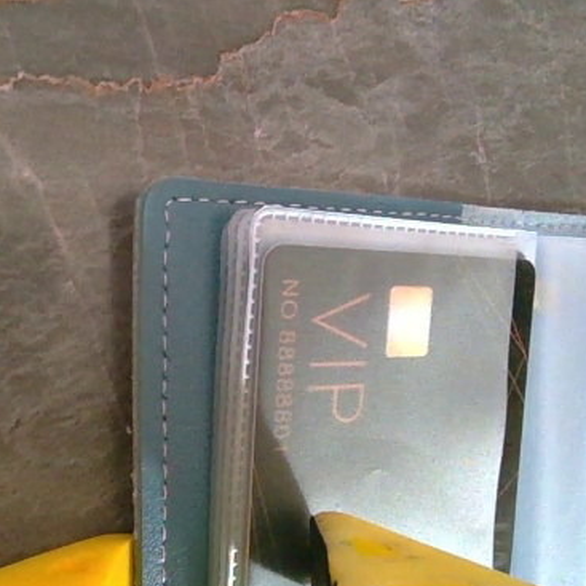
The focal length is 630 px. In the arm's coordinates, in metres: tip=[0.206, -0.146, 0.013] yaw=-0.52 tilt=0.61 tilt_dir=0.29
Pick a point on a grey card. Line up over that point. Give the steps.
Grey card: pixel (390, 412)
Going straight down, the gripper lands at: (228, 550)
Error right in the image ≈ 0.026 m
Error up in the image ≈ 0.019 m
Image right, in the arm's axes = (cos(yaw), sin(yaw)) = (cos(-0.52), sin(-0.52)) = (0.868, -0.497)
Image up, in the arm's axes = (-sin(yaw), cos(yaw)) = (0.497, 0.868)
Move = error right × image right + error up × image up = 0.026 × (0.868, -0.497) + 0.019 × (0.497, 0.868) = (0.032, 0.004) m
Target = tip + move = (0.206, -0.146) + (0.032, 0.004) = (0.238, -0.142) m
Length of the move = √(0.032² + 0.004²) = 0.032 m
Lined up before moving (within 0.02 m)? 0.032 ≥ 0.02, so no
